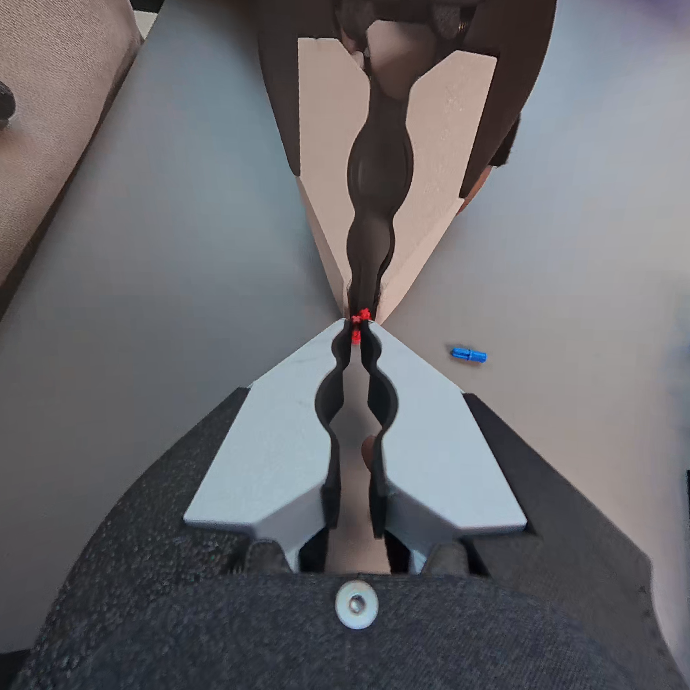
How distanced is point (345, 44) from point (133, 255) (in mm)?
130

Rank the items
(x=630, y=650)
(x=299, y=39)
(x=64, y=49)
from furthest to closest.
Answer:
(x=64, y=49) → (x=299, y=39) → (x=630, y=650)

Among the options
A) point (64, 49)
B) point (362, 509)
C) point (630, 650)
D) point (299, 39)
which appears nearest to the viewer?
point (630, 650)

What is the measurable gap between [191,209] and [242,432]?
146mm

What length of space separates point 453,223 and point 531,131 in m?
0.078

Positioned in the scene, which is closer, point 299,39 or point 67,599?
point 67,599

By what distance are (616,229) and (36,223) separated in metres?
0.288

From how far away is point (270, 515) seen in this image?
0.064 m

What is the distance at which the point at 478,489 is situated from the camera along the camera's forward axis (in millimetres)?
68

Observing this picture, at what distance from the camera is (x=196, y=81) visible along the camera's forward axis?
20.6cm

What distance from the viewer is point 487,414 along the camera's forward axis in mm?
86

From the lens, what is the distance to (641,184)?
196 millimetres

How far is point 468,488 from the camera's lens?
68mm

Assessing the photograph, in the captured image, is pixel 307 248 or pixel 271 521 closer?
pixel 271 521

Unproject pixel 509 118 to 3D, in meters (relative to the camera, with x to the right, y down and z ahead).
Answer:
(0.054, -0.074, 0.117)

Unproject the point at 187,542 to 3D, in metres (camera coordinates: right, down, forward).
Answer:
(-0.027, 0.034, 0.061)

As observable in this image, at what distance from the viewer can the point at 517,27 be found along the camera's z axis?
0.107 meters

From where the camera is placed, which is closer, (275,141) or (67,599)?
(67,599)

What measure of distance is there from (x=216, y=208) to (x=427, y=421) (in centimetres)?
15.9

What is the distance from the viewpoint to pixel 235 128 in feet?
0.651

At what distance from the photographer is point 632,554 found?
0.145 metres

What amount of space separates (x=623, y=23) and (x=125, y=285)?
0.338m

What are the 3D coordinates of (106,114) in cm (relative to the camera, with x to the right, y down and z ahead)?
(-12.7, -12.2, 19.9)
